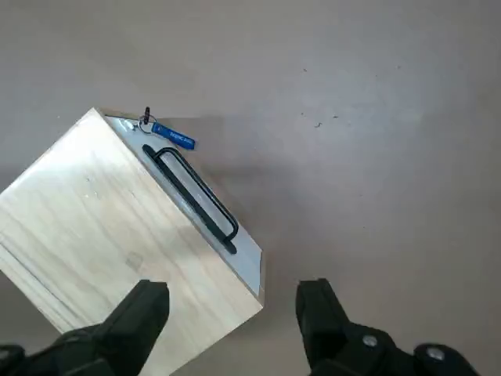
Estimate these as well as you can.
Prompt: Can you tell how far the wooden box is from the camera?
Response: 405mm, roughly.

